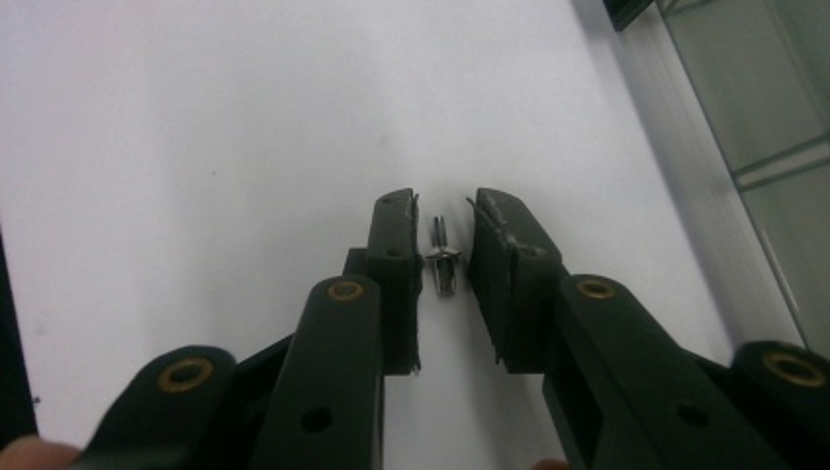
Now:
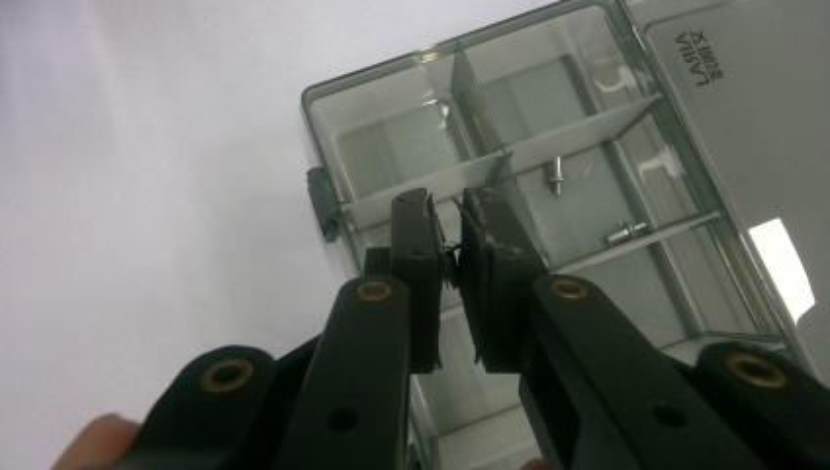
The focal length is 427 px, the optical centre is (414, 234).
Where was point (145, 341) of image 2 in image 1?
[287, 198]
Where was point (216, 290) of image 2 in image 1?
[403, 118]
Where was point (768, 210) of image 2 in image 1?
out of view
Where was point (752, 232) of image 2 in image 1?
out of view
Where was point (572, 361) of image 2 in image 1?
on the gripper
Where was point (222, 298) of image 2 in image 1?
[413, 130]
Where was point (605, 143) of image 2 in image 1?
out of view
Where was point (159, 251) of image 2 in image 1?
[308, 57]
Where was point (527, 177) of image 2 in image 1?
out of view
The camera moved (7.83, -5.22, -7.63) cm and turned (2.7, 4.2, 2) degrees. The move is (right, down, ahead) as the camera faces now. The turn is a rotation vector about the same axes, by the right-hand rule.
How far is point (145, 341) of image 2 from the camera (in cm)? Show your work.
Same point in image 1: (287, 198)
Lens distortion: small
With the camera's turn undone = (287, 198) rotated by (-2.7, -4.2, -2) degrees = (252, 223)
Disparity in y = 223 - 341 = -118 px
Pixels from centre = 223 - 234 = -11 px
Depth = (focal length * move down - pixels from centre * move ahead) / disparity = (427 * (-5.22) - (-11) * (-7.63)) / (-118) = (-2228.94 - 83.93) / (-118) = -2312.87 / (-118) = 19.6 cm
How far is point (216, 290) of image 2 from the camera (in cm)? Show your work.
Same point in image 1: (403, 118)
Lens distortion: small
With the camera's turn undone = (403, 118) rotated by (-2.7, -4.2, -2) degrees = (368, 140)
Disparity in x = 368 - 216 = 152 px
Pixels from centre = 368 - 414 = -46 px
Depth = (focal length * move right - pixels from centre * move ahead) / disparity = (427 * 7.83 - (-46) * (-7.63)) / 152 = (3343.41 - 350.98) / 152 = 2992.43 / 152 = 19.7 cm
